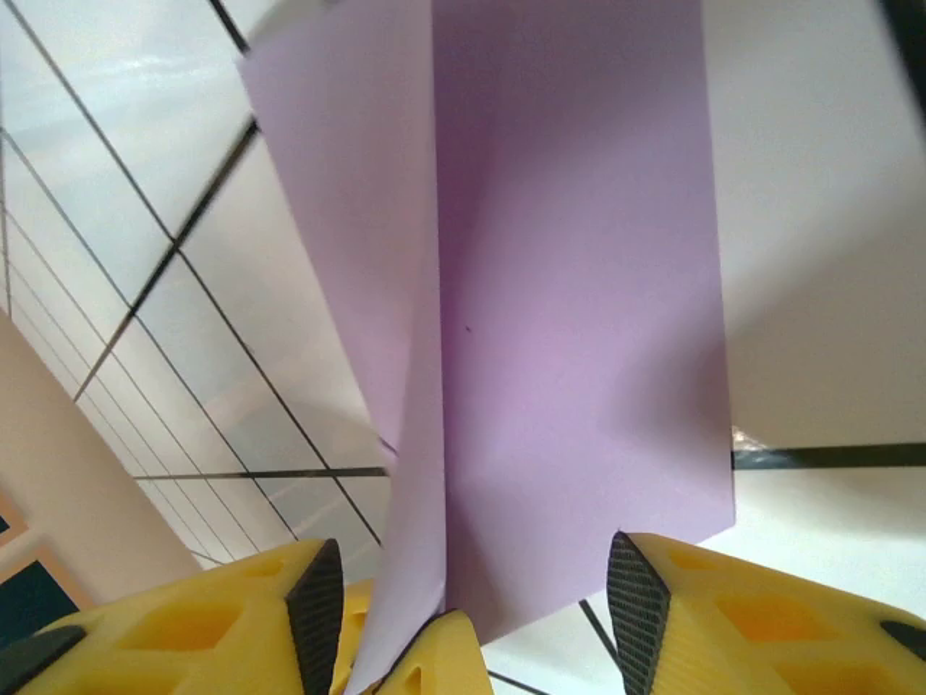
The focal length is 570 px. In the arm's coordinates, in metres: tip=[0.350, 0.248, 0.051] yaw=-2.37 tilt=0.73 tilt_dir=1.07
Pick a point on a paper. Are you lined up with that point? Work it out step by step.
Paper: pixel (570, 375)
Going straight down, the gripper lands at: (593, 435)
Gap right in the picture ~ -0.007 m
Gap up in the picture ~ 0.013 m
Picture right, in the arm's axes = (cos(yaw), sin(yaw)) = (cos(-2.37), sin(-2.37)) = (-0.717, -0.697)
Picture up, in the arm's axes = (-sin(yaw), cos(yaw)) = (0.697, -0.717)
Move = gap right * picture right + gap up * picture up = -0.007 * (-0.717, -0.697) + 0.013 * (0.697, -0.717) = (0.014, -0.004) m
Goal = tip + move = (0.350, 0.248) + (0.014, -0.004) = (0.364, 0.244) m
Distance to move = sqrt(0.014**2 + (-0.004)**2) = 0.015 m
Lined up (within 0.02 m)? 0.015 < 0.02, so yes
